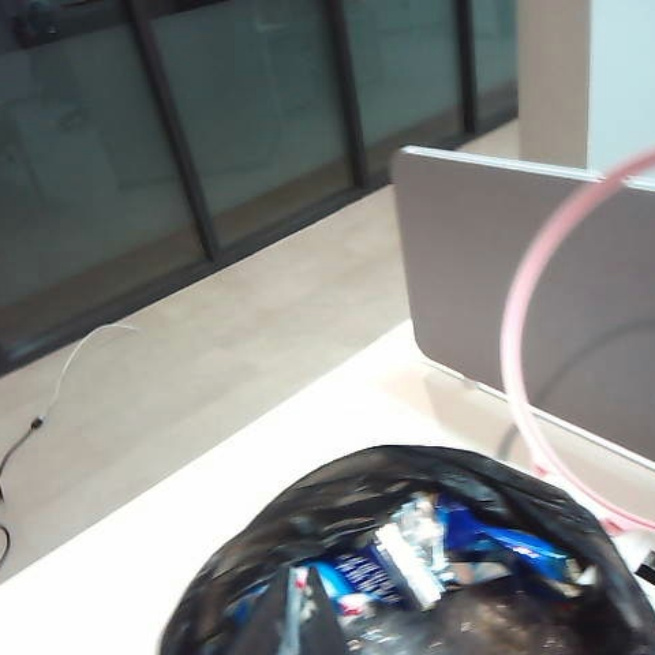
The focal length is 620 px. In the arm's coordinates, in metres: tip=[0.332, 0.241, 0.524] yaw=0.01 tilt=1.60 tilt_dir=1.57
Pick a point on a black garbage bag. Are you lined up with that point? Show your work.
Black garbage bag: pixel (339, 504)
Going straight down, the gripper lands: below the image
Gap right in the image ≈ -0.039 m
Gap up in the image ≈ 0.213 m
Image right, in the arm's axes = (cos(yaw), sin(yaw)) = (cos(0.01), sin(0.01)) = (1.000, 0.010)
Image up, in the arm's axes = (-sin(yaw), cos(yaw)) = (-0.010, 1.000)
Move = gap right × image right + gap up × image up = -0.039 × (1.000, 0.010) + 0.213 × (-0.010, 1.000) = (-0.041, 0.213) m
Goal = tip + move = (0.332, 0.241) + (-0.041, 0.213) = (0.291, 0.454) m
Distance to move = √((-0.041)² + 0.213²) = 0.217 m
Lined up (within 0.02 m)? 0.217 ≥ 0.02, so no
